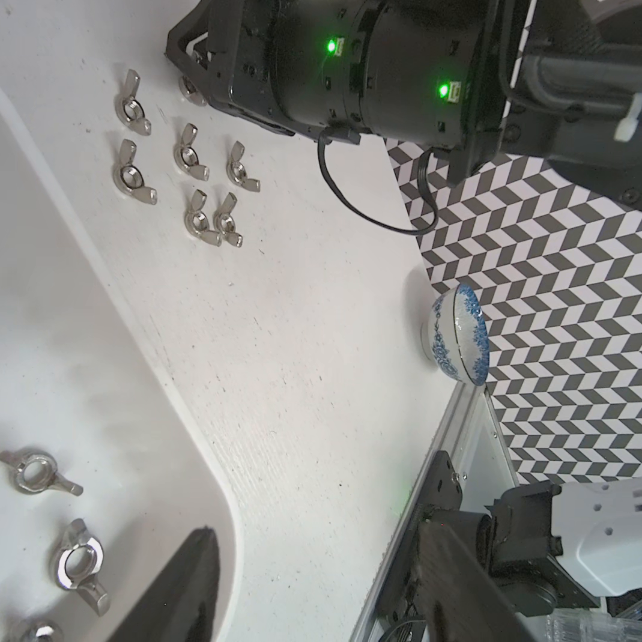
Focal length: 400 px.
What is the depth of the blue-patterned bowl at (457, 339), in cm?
44.2
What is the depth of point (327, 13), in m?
0.190
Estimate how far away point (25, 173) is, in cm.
13.2
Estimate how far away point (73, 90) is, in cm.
20.1
